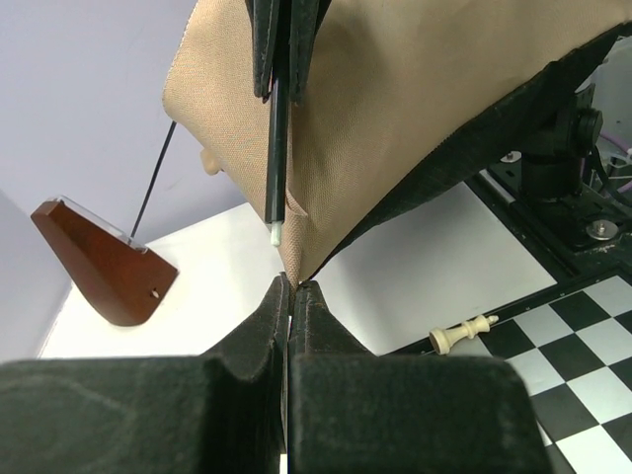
measured depth of the pole at (278, 148) ... 13.0 centimeters
the point at (371, 274) camera distance ... 48.9 centimeters
farther item, the point at (216, 70) vs the point at (512, 398) ... The point at (216, 70)
